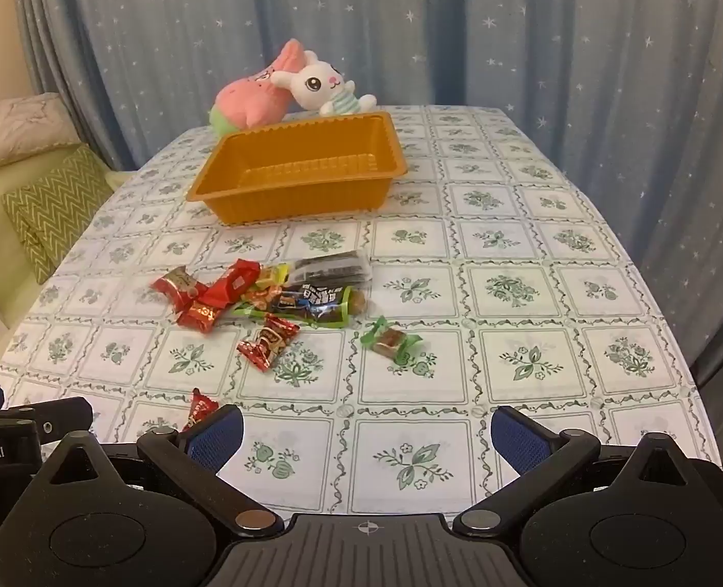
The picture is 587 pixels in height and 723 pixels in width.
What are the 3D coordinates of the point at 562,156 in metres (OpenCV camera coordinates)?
(0.528, -0.371, 0.872)

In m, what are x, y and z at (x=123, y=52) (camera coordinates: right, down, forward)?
(-0.858, -0.889, 0.986)

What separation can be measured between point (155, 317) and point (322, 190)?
0.794 ft

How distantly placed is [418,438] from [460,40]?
2.972 ft

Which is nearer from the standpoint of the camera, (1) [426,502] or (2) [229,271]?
(1) [426,502]

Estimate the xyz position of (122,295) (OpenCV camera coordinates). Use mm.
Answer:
(-297, -2, 412)

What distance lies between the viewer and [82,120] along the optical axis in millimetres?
1139

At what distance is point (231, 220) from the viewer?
0.486 meters

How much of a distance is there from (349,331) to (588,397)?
0.707 feet

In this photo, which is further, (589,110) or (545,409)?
(589,110)

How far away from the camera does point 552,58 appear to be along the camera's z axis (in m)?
0.724

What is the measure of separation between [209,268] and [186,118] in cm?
97.5

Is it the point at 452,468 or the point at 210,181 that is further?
the point at 210,181

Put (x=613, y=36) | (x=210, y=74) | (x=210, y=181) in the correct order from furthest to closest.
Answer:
(x=210, y=74)
(x=613, y=36)
(x=210, y=181)

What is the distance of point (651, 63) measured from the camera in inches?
22.33

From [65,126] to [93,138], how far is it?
151mm

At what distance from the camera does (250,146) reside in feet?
1.910

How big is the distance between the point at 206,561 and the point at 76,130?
1703 millimetres

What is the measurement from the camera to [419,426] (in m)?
0.268

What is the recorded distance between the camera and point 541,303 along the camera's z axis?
0.345 m

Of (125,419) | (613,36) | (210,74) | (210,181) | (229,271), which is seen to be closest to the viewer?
(125,419)

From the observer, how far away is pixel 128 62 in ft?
3.335

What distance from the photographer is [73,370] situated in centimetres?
32.9
